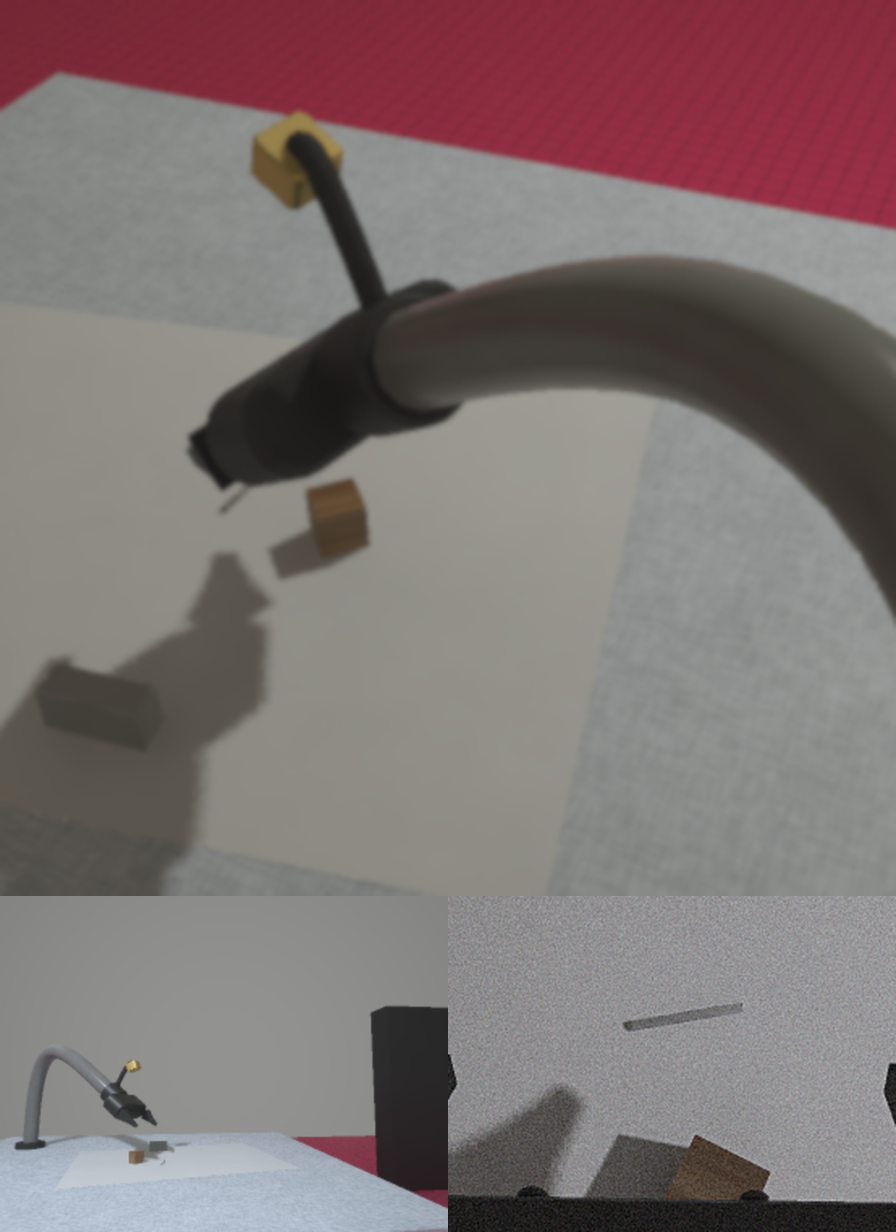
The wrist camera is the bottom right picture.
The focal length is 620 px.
camera depth of the spot at (675, 911): 27.8 cm
the block near (715, 1174) z distance from camera: 21.5 cm
viewer distance to the spot at (885, 1140): 25.1 cm
the block near (715, 1174) ↔ the spot at (885, 1140) distance: 8.0 cm
range the spot at (626, 1148) to the spot at (675, 911): 10.8 cm
the spot at (568, 1125)–the spot at (487, 1192) distance: 3.7 cm
